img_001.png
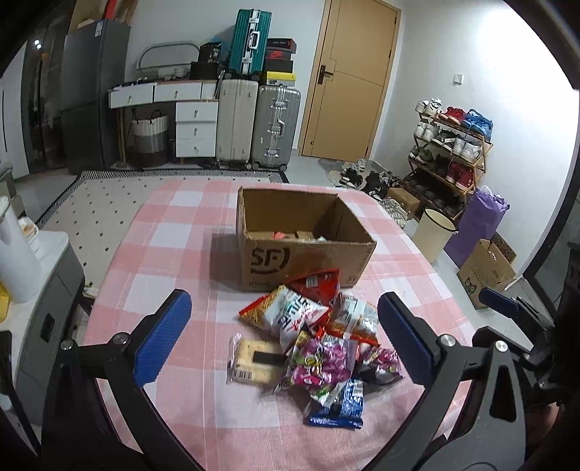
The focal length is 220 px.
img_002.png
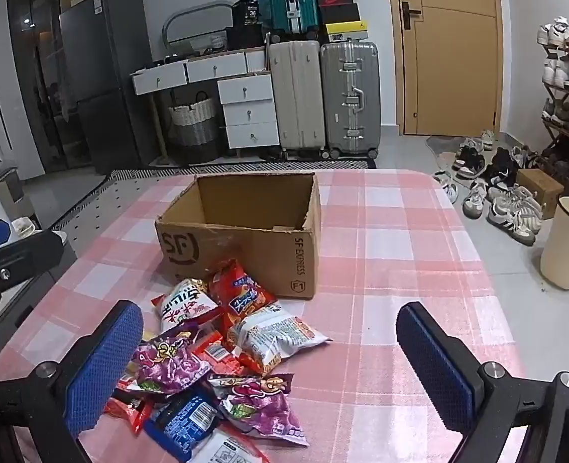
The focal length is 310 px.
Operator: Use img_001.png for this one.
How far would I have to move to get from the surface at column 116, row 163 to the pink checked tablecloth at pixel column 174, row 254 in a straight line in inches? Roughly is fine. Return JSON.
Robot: {"result_in": 77}
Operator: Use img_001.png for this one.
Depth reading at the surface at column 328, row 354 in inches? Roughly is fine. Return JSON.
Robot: {"result_in": 9}
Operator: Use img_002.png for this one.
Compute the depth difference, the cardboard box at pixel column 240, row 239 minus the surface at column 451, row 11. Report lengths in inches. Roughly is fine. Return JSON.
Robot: {"result_in": -53}
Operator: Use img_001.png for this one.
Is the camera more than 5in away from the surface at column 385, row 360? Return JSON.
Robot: {"result": true}
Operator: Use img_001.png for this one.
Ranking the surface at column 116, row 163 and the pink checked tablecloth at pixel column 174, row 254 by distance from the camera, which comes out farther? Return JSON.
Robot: {"result": "surface at column 116, row 163"}
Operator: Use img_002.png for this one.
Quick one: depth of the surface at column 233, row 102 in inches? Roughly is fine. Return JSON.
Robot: {"result_in": 75}
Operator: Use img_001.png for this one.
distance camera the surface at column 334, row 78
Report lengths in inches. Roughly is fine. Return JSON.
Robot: {"result_in": 82}
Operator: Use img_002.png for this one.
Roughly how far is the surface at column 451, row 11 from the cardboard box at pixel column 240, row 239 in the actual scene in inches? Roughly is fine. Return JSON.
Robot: {"result_in": 102}
